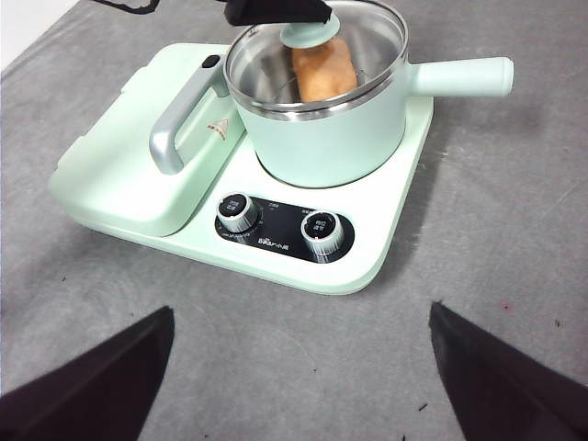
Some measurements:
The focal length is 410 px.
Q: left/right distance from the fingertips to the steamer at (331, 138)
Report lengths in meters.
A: 0.023 meters right.
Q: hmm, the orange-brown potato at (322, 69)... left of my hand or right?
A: Right.
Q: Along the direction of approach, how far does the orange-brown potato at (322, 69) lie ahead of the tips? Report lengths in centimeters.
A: 26.5 centimeters.
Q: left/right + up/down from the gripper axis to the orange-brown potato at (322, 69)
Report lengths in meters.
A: 0.017 meters right and 0.063 meters up.
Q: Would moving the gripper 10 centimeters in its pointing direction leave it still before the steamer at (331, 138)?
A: Yes.
